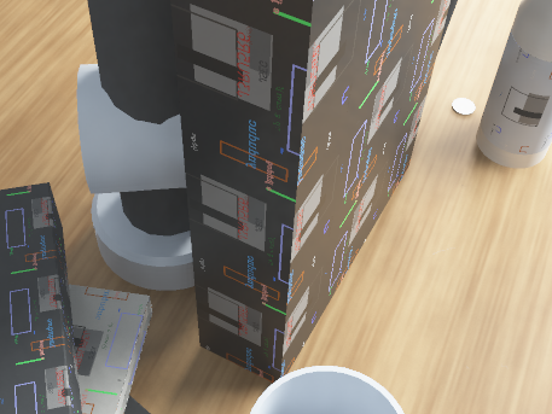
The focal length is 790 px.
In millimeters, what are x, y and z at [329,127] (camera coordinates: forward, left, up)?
(333, -22, 33)

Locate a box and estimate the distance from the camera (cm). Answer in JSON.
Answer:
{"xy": [297, 103], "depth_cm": 29.0}

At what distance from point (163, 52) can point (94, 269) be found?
181 millimetres

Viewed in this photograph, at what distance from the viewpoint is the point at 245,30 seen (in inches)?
10.91

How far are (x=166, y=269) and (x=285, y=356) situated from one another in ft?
0.308

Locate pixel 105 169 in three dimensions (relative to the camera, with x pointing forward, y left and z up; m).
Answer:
(0.427, 0.091, 0.020)

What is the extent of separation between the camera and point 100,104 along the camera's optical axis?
0.419 metres

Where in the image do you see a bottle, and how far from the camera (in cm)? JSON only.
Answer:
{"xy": [546, 53], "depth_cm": 50.2}

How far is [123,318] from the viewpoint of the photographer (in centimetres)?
43.0

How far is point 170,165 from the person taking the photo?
1.414 ft

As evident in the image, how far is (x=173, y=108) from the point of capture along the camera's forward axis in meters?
0.417

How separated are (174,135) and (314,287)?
0.374ft

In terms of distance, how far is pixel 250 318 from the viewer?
16.76 inches

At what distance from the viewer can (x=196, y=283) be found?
0.428 m

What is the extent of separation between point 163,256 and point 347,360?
0.420ft

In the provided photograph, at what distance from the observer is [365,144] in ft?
1.352
